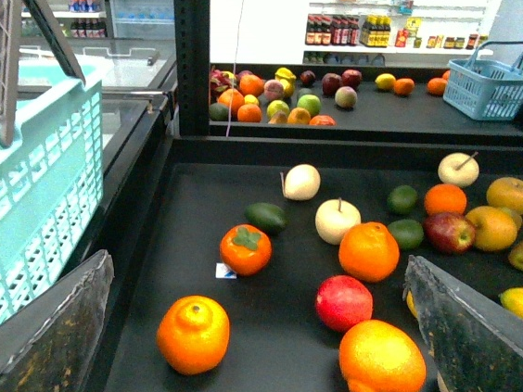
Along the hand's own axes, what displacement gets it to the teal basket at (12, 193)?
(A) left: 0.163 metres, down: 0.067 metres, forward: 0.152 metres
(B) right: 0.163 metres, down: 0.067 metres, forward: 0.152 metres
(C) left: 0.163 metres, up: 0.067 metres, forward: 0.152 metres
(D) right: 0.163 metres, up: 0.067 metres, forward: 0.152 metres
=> A
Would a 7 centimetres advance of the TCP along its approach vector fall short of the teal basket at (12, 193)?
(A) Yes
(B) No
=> A
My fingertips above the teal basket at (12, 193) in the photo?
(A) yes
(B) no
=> B
